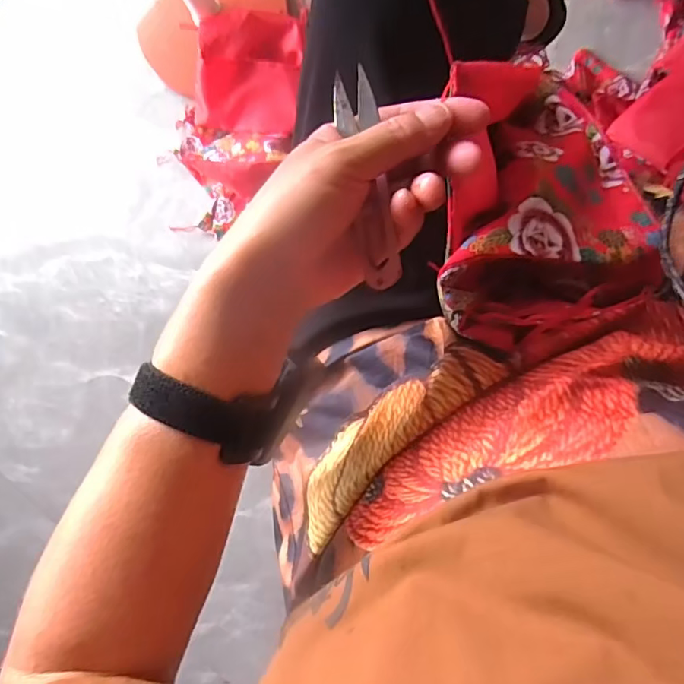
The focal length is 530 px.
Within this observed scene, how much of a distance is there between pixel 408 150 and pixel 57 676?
27.4cm

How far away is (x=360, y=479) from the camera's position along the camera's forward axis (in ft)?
1.014

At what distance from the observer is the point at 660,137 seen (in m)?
0.809

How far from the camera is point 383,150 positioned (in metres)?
0.241

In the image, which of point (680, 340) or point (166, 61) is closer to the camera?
point (680, 340)

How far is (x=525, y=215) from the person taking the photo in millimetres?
311

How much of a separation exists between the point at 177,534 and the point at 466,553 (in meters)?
0.131

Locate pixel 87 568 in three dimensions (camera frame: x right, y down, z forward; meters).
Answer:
(-0.110, 0.098, 0.232)

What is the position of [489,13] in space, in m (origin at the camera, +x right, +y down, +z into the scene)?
(0.192, -0.429, 0.697)

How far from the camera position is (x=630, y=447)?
0.767 feet

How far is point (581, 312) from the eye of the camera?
0.313 metres

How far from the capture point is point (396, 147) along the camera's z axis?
24.3cm

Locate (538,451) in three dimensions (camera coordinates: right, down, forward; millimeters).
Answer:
(90, 50, 244)

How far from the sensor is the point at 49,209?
1043 mm

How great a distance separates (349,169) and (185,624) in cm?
23.7

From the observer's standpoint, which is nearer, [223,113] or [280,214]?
[280,214]

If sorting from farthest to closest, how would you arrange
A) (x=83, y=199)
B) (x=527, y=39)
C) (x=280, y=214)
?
1. (x=83, y=199)
2. (x=527, y=39)
3. (x=280, y=214)

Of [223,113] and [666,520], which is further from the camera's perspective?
[223,113]

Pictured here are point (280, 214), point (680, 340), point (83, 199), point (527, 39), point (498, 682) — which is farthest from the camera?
point (83, 199)

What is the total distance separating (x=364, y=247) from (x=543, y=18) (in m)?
0.579

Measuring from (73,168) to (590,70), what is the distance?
96.1 cm

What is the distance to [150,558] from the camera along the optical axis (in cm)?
24.0

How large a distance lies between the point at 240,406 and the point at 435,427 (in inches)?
4.43
